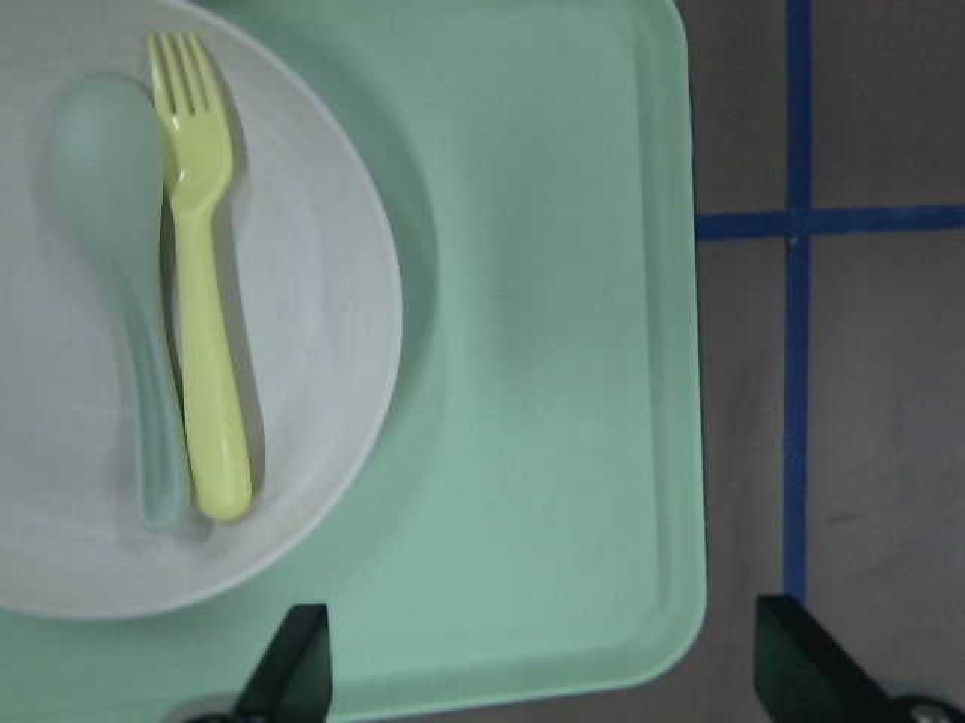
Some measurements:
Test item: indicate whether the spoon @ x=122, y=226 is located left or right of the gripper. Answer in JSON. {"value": "left"}
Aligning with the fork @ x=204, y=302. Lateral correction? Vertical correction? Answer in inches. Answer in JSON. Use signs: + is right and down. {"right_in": -4.3, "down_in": -2.8}
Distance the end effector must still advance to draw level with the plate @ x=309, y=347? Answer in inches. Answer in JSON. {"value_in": 3.9}
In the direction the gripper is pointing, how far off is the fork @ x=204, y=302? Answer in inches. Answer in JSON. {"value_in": 3.5}
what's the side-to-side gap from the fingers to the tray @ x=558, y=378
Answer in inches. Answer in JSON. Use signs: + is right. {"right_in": 0.6}
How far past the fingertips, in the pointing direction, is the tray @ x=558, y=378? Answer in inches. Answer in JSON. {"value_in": 4.4}
